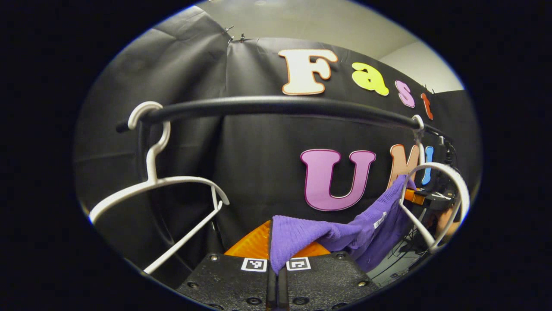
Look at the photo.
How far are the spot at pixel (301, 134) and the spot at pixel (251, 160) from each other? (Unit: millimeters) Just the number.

207

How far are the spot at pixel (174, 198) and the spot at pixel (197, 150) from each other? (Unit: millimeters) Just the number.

162

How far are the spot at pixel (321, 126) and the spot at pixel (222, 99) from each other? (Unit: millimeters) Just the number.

445

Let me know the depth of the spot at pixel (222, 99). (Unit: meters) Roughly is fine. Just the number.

0.09

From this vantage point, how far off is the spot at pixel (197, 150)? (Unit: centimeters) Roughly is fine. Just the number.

34

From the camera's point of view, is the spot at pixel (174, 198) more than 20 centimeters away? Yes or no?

Yes

